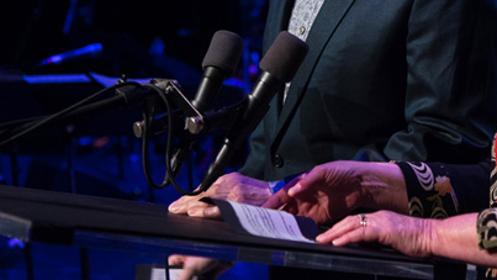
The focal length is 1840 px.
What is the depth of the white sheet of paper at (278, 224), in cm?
228.8
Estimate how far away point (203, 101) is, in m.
2.309
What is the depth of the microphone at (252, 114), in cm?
230.2
